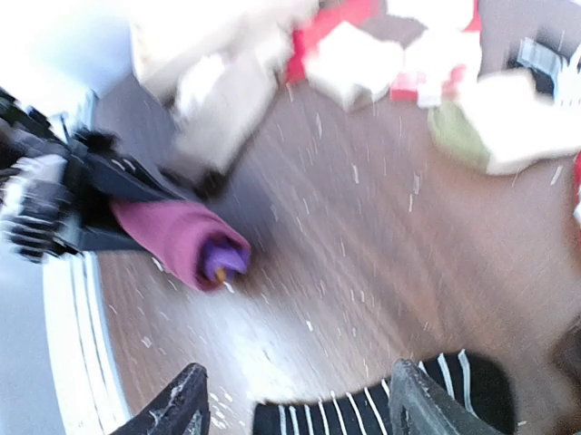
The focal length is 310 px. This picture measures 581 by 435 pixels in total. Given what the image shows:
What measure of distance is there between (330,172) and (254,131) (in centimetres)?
9.4

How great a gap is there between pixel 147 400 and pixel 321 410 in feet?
0.53

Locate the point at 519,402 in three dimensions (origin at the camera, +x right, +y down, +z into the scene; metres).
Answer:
(0.138, 0.115, 0.129)

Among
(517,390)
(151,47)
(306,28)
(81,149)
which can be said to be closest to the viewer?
(517,390)

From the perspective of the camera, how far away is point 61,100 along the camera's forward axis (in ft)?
1.67

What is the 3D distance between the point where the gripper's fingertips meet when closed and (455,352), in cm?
11.7

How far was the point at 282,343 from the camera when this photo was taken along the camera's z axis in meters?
0.20

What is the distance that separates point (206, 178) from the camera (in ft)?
0.88

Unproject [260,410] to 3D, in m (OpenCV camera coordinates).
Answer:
(-0.023, 0.135, 0.182)

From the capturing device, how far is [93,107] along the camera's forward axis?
49.6 cm

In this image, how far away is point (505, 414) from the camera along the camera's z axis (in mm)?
120

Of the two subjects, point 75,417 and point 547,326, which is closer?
point 547,326

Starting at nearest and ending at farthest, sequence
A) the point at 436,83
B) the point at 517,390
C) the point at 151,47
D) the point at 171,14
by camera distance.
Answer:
the point at 517,390
the point at 436,83
the point at 151,47
the point at 171,14

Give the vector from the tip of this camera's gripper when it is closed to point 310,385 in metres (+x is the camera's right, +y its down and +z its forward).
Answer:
(0.009, 0.058, 0.091)

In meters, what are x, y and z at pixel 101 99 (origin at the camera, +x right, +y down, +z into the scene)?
(-0.380, -0.228, 0.494)

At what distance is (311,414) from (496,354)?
123 mm

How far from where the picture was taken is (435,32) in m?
0.24

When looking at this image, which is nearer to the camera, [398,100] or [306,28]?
[398,100]

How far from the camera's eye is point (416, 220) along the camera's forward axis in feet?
0.66

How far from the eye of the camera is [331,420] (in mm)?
165

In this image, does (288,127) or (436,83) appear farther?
(288,127)

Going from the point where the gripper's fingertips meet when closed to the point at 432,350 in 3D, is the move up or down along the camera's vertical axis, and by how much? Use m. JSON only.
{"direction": "down", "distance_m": 0.029}

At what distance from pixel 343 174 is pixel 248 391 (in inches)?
7.01

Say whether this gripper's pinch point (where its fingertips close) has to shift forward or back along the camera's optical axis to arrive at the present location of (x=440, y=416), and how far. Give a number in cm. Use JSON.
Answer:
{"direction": "back", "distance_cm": 3.3}

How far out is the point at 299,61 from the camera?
0.952ft

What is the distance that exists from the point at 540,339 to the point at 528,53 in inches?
9.63

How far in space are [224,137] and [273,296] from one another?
6.30 inches
